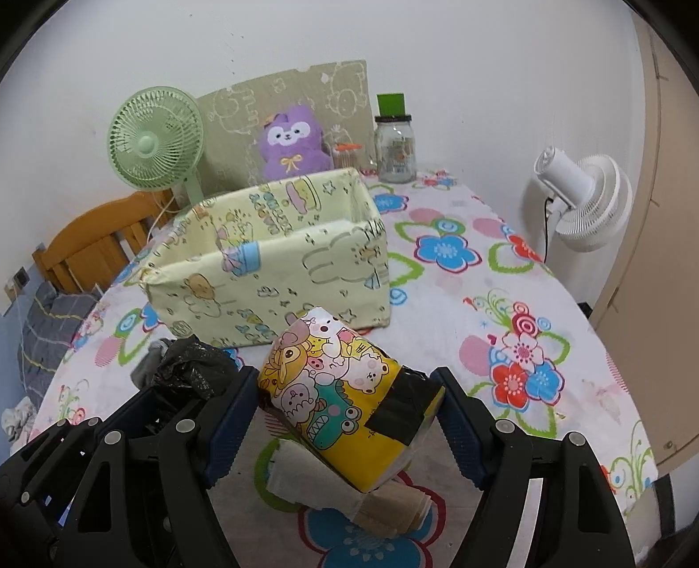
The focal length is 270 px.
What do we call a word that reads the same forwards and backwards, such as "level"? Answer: A word that reads the same in both directions is called a palindrome.
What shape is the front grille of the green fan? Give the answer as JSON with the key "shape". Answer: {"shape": "round"}
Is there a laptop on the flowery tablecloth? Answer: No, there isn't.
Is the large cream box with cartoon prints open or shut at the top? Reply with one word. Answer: Open
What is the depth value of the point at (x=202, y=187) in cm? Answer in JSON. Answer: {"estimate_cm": 62.2}
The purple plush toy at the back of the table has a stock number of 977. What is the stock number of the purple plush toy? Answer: The purple plush toy's stock number is 977.
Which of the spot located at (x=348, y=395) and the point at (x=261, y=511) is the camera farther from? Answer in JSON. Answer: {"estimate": "point at (x=261, y=511)"}
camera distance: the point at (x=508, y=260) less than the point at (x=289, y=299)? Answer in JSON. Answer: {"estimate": false}
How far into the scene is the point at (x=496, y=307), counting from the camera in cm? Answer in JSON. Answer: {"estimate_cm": 22.9}
